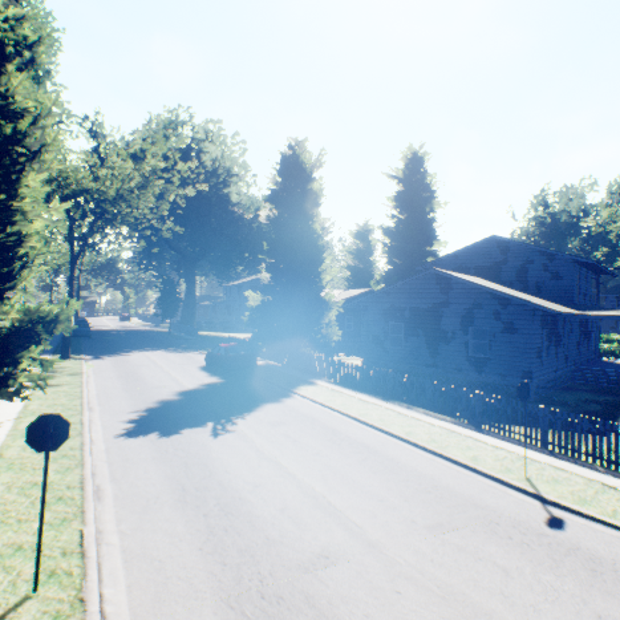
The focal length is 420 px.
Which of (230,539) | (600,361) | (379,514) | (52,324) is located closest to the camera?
(230,539)

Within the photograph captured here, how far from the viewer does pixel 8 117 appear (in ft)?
43.2

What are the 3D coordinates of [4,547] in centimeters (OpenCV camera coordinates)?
(-479, 369, 707)

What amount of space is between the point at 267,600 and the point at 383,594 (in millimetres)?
1639

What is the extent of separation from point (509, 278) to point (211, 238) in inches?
1436

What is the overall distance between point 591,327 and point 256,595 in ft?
116

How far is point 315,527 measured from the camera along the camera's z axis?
323 inches

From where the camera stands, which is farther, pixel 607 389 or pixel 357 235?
pixel 357 235

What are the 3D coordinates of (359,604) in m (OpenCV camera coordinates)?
(0.68, 4.01, 6.17)

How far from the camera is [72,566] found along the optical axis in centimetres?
665

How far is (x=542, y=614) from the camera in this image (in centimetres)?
607

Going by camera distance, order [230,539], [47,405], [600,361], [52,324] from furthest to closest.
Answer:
[600,361]
[47,405]
[52,324]
[230,539]

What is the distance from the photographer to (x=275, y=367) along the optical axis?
95.7 feet

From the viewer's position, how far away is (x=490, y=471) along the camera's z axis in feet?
36.3

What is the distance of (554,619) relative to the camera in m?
5.98

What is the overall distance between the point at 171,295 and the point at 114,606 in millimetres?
50430

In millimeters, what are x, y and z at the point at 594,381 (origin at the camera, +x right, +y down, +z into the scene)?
(19013, 4688, 28620)

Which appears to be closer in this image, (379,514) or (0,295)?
(379,514)

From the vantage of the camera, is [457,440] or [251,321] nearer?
[457,440]

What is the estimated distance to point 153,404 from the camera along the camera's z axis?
57.5ft

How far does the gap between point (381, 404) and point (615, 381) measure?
1704 cm

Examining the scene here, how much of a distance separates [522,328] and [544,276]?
35.0 ft

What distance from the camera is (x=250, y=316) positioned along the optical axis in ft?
94.0
